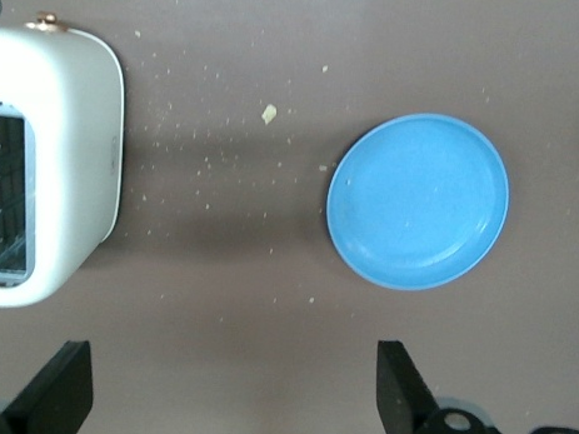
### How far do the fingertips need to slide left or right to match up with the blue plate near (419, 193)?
17.9 centimeters to the right

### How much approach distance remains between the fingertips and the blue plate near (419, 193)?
37.5 centimeters

